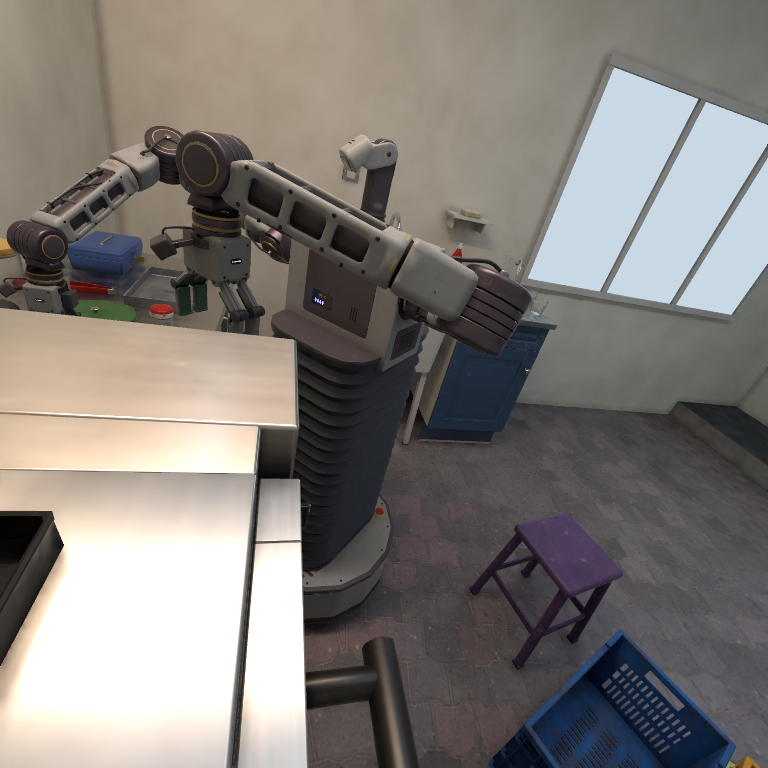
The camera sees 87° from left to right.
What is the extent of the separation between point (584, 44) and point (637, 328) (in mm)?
1876

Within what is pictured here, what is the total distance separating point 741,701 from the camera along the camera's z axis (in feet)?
5.073

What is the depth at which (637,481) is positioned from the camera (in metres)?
2.638

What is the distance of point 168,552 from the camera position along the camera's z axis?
21.4 centimetres

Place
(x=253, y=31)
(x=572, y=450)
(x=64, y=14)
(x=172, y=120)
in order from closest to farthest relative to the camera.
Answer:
(x=64, y=14) < (x=253, y=31) < (x=172, y=120) < (x=572, y=450)

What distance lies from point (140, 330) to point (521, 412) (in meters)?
2.990

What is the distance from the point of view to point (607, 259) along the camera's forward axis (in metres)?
2.636

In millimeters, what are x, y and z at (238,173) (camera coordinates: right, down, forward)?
(-177, -256, 486)

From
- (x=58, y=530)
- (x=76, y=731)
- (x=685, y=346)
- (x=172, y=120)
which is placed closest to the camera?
(x=76, y=731)

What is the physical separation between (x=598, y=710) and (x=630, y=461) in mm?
1834

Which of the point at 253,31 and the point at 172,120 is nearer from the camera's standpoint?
the point at 253,31

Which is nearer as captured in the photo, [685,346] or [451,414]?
[451,414]

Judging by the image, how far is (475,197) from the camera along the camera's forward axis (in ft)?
7.429

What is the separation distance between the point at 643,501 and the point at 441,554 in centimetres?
149.3

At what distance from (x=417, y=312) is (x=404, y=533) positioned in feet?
4.194

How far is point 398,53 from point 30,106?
1.470 m

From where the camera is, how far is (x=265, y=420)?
12.69 inches

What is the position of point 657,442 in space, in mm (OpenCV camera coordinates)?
(2149, 460, 3145)

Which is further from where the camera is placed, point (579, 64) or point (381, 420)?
point (579, 64)

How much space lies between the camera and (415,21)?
179.6 cm

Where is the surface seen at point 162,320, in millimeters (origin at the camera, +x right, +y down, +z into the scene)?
(-649, -186, 1172)

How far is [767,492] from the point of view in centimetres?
287.5

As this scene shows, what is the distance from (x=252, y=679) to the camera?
20.6cm
